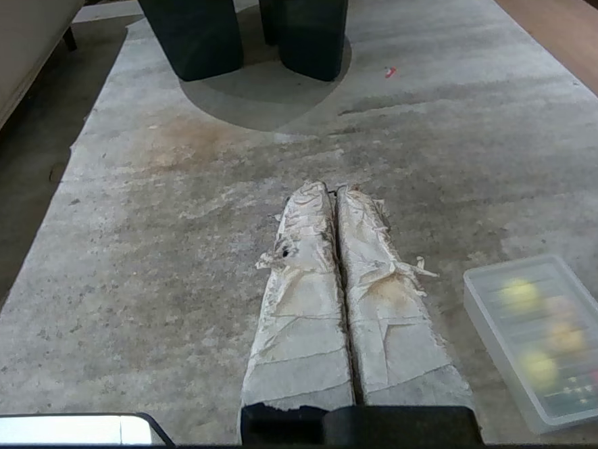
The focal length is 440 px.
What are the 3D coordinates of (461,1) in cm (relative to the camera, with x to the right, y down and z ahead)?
(66.0, -90.8, 176.6)

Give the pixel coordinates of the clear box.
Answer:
[485,297]

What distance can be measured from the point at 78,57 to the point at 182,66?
57.6cm

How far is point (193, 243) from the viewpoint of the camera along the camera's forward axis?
0.969 meters

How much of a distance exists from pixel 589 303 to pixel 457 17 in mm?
1296

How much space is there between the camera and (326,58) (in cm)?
135.6

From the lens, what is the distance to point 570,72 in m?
1.327

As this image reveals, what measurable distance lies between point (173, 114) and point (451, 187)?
861 millimetres

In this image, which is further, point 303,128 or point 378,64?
point 378,64

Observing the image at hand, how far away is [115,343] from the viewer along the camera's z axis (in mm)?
822

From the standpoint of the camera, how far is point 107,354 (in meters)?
0.809

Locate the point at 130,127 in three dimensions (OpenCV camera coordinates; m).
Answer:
(-0.517, -0.297, 1.324)

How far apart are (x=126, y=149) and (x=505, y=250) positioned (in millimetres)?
1016

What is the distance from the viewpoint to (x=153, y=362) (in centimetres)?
79.0

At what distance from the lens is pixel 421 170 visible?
3.496 feet

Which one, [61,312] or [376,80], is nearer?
[61,312]

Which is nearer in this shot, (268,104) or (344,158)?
(344,158)

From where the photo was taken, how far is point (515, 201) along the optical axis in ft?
3.116
